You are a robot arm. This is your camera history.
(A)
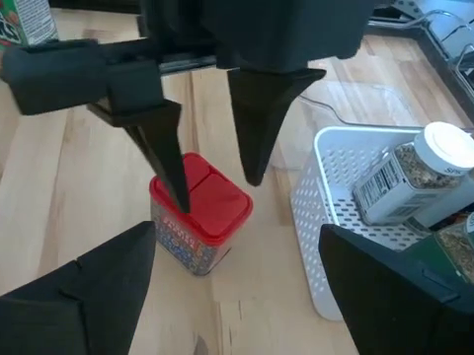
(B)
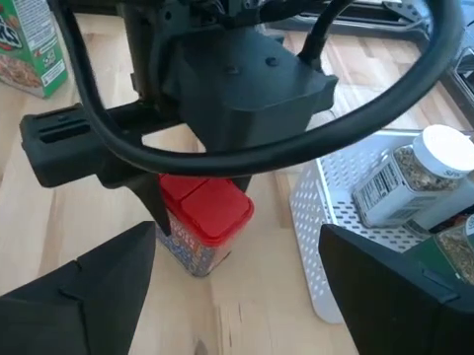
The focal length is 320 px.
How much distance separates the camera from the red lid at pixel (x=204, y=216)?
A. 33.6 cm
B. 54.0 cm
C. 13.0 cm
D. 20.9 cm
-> D. 20.9 cm
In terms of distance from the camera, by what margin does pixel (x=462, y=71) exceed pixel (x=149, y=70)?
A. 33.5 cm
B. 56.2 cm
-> A. 33.5 cm
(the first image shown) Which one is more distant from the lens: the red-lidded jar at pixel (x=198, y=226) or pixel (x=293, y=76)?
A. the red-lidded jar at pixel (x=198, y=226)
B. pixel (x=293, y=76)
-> A. the red-lidded jar at pixel (x=198, y=226)
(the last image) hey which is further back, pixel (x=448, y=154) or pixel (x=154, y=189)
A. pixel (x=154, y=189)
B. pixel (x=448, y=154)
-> B. pixel (x=448, y=154)
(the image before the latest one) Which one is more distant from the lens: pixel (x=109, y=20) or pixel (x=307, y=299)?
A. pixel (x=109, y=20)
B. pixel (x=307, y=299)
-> A. pixel (x=109, y=20)
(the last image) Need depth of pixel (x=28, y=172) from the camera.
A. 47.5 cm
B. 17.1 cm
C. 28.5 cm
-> C. 28.5 cm
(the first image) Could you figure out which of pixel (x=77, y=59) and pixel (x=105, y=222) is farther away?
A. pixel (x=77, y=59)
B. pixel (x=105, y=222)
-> B. pixel (x=105, y=222)
